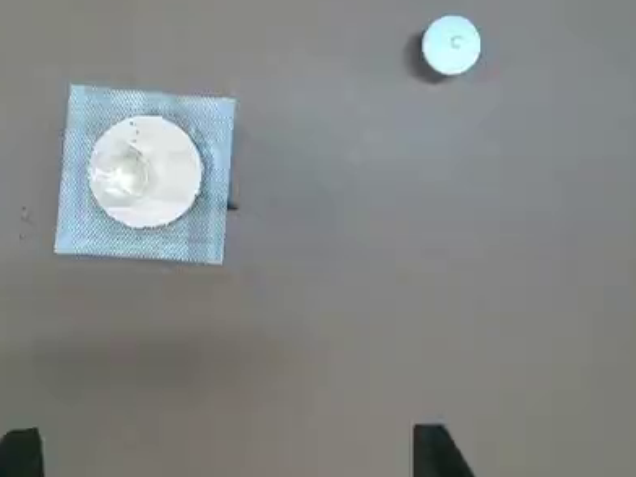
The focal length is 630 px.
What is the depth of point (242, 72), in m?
0.60
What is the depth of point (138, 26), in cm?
59.6
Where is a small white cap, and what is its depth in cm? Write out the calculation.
Location: (451, 44)
Opposite edges: (451, 15), (451, 75)
Span in pixels = 75 - 15 = 60 px
Actual span ~ 5.4 cm
Distance from the camera = focal length * actual span / span in pixels = 630 * 5.4 / 60 = 56.7 cm
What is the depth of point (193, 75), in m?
0.60
